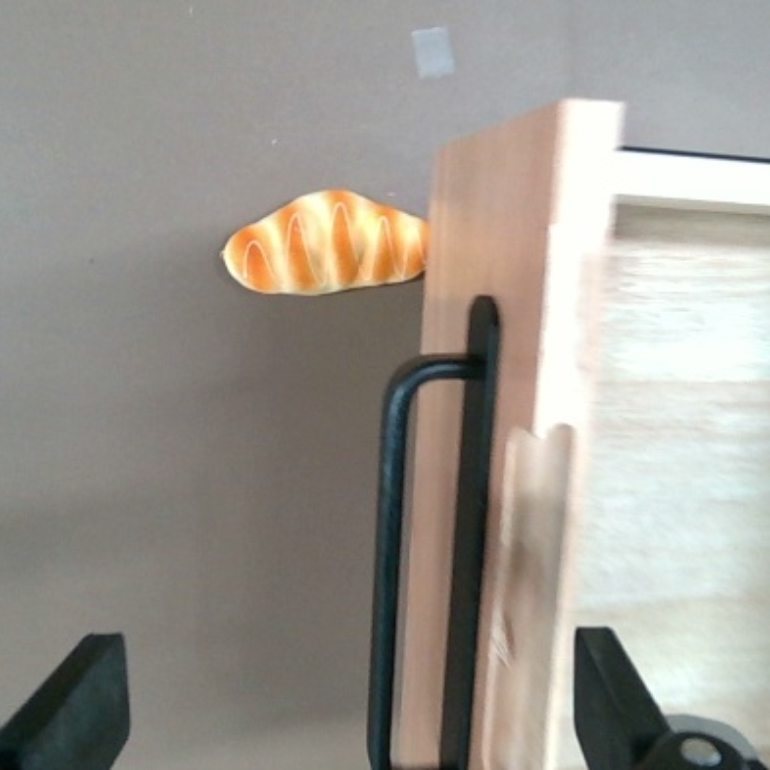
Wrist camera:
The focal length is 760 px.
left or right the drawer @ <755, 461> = right
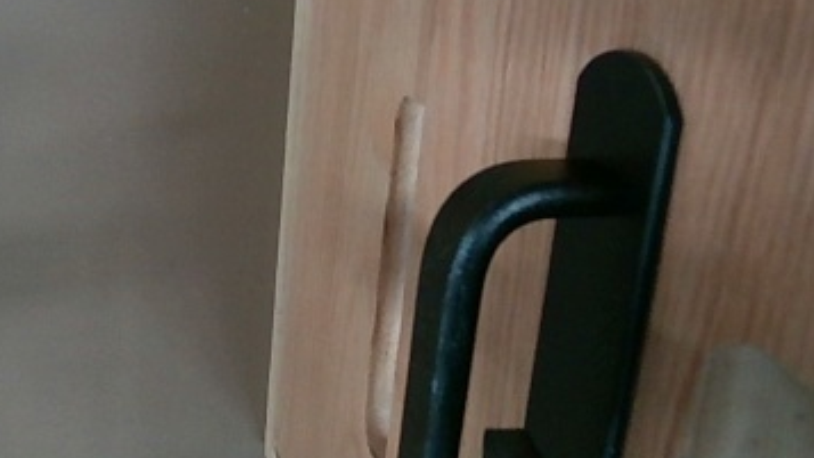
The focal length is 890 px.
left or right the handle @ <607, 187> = right
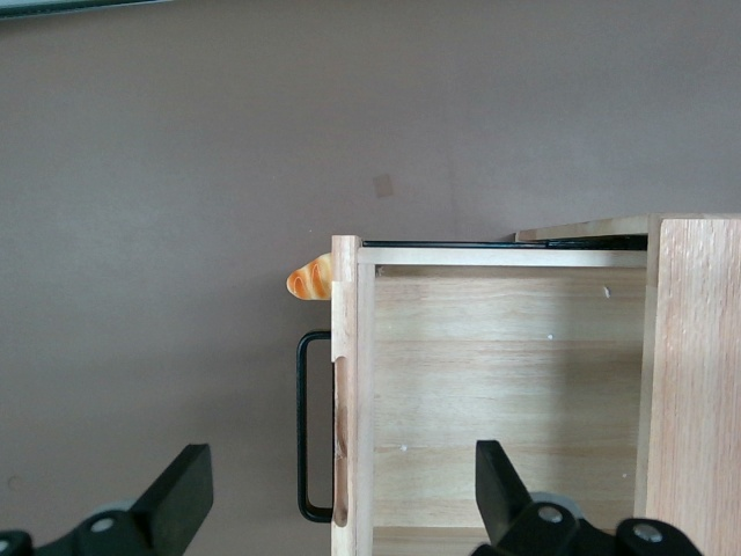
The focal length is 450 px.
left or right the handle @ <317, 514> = left
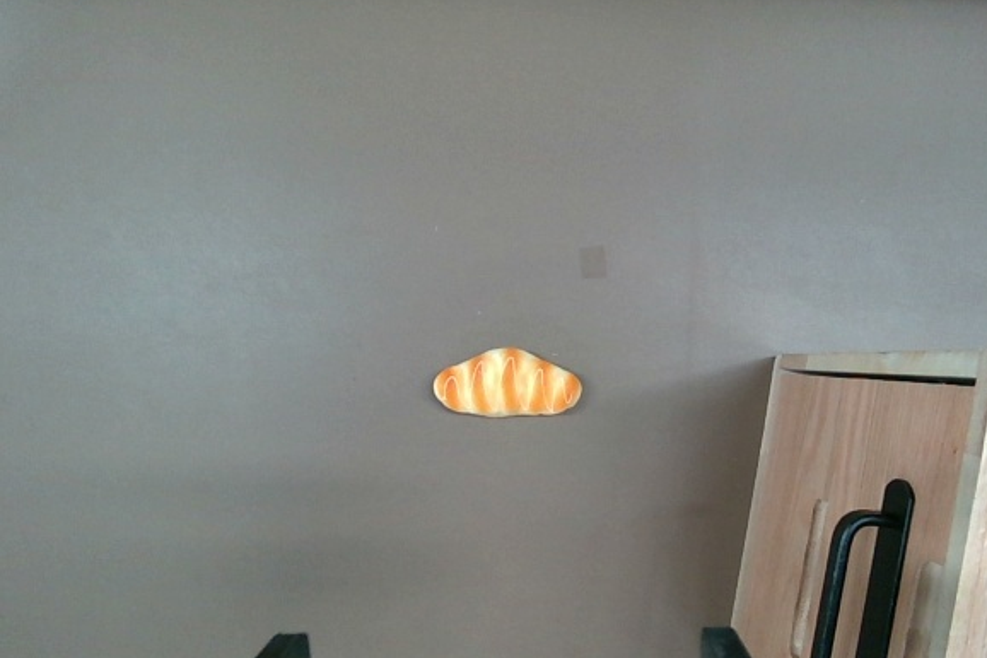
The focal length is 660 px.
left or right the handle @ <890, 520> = right
